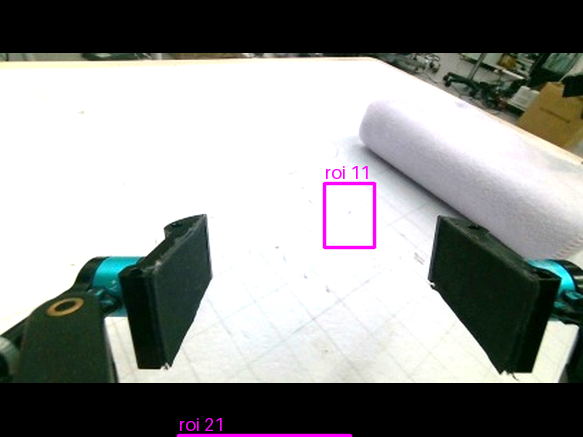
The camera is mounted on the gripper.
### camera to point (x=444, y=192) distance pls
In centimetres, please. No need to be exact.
24

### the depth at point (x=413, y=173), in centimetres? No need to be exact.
26

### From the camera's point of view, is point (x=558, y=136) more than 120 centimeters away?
Yes.

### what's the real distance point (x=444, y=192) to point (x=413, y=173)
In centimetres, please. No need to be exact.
3

